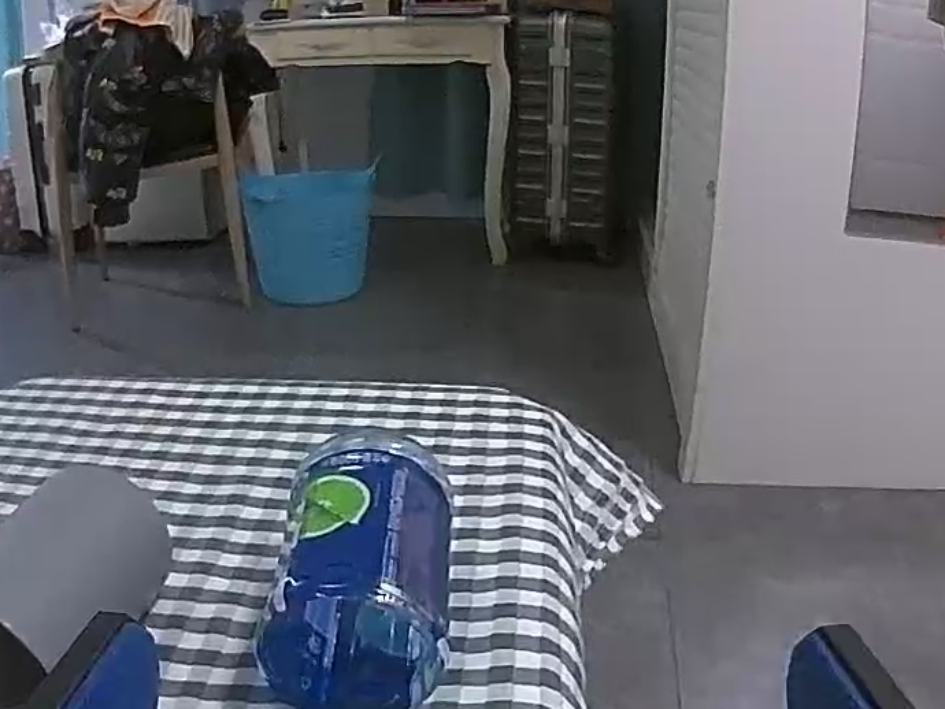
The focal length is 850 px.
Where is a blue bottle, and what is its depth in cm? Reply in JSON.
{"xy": [362, 596], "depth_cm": 27.0}
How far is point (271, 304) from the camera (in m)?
2.10
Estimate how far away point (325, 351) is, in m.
1.85
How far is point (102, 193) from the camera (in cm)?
165.7
